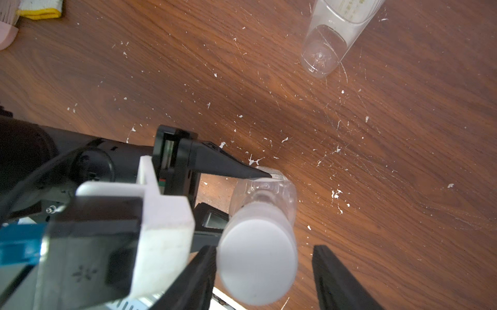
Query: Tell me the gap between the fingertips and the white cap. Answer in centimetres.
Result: 1.7 centimetres.
